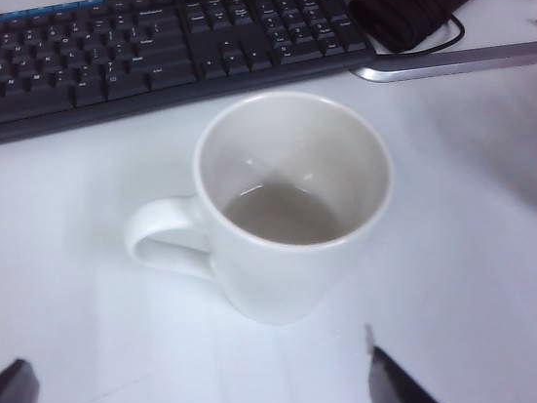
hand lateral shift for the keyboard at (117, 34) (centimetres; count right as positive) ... -10
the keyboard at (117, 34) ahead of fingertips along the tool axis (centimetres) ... 33
